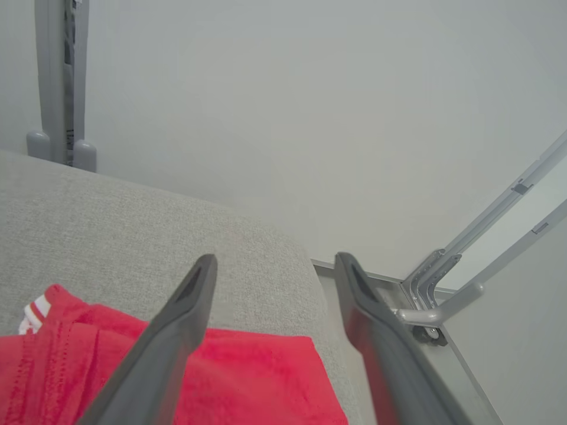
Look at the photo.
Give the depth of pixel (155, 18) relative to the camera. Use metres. Approximately 0.449 metres.
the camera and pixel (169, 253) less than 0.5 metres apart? Yes
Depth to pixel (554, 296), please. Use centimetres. 57.3 centimetres.
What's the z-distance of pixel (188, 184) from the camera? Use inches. The depth is 24.4 inches.
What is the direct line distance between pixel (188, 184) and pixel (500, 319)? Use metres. Approximately 0.761 metres.
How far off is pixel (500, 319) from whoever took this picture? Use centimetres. Its depth is about 65.5 centimetres.
